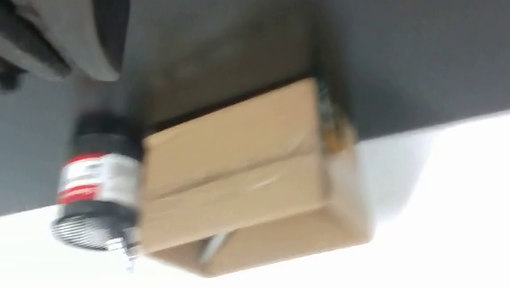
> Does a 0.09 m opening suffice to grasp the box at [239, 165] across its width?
No.
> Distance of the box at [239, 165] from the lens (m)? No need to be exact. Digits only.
0.49
